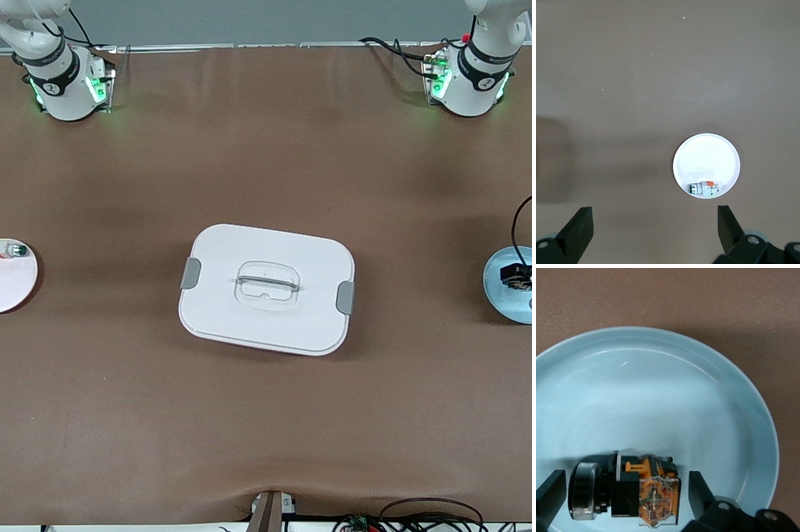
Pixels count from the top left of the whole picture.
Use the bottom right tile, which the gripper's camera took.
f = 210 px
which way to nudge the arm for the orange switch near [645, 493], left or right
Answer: Right
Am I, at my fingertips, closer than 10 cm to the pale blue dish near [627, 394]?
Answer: Yes
